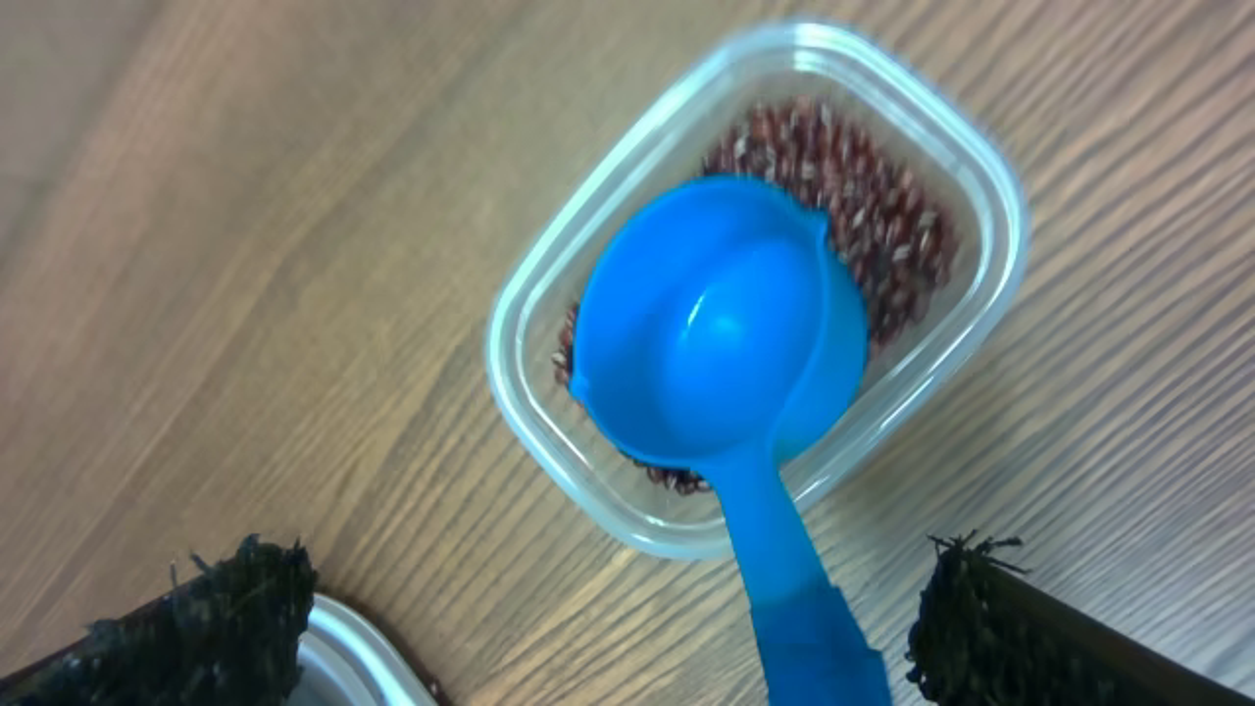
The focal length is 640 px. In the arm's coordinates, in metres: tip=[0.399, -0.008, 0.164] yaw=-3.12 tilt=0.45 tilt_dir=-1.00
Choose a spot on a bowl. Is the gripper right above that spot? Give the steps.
Bowl: at (799, 57)
Spot straight below the gripper: (728, 416)
Gap right in the image ≈ 0.025 m
Gap up in the image ≈ 0.116 m
Image right, in the arm's axes = (cos(yaw), sin(yaw)) = (cos(-3.12), sin(-3.12)) = (-1.000, -0.022)
Image up, in the arm's axes = (-sin(yaw), cos(yaw)) = (0.022, -1.000)
Move = gap right × image right + gap up × image up = 0.025 × (-1.000, -0.022) + 0.116 × (0.022, -1.000) = (-0.022, -0.117) m
Target = tip + move = (0.399, -0.008) + (-0.022, -0.117) = (0.377, -0.125) m
Length of the move = √((-0.022)² + (-0.117)²) = 0.119 m
Lined up (within 0.02 m)? 0.119 ≥ 0.02, so no
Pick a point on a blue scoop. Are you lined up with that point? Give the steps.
Blue scoop: at (669, 401)
Spot straight below the gripper: (728, 416)
Gap right in the image ≈ -0.013 m
Gap up in the image ≈ 0.013 m
Image right, in the arm's axes = (cos(yaw), sin(yaw)) = (cos(-3.12), sin(-3.12)) = (-1.000, -0.022)
Image up, in the arm's axes = (-sin(yaw), cos(yaw)) = (0.022, -1.000)
Move = gap right × image right + gap up × image up = -0.013 × (-1.000, -0.022) + 0.013 × (0.022, -1.000) = (0.013, -0.013) m
Target = tip + move = (0.399, -0.008) + (0.013, -0.013) = (0.412, -0.021) m
Length of the move = √(0.013² + (-0.013)²) = 0.018 m
Lined up (within 0.02 m)? 0.018 < 0.02, so yes
